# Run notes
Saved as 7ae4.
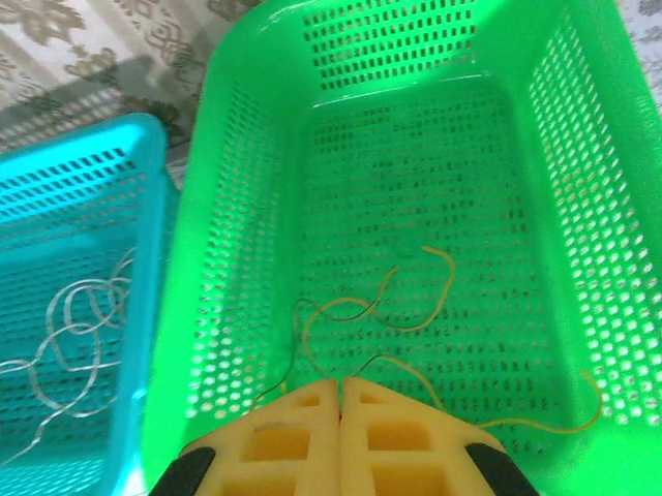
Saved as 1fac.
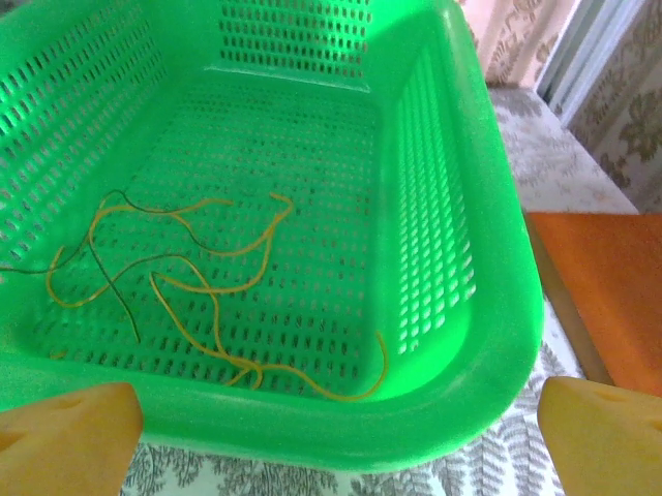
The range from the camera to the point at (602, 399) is 77 mm.
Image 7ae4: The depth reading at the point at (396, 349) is 279 mm.
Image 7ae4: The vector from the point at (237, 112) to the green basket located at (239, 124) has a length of 10 mm.
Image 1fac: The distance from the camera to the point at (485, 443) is 193 mm.
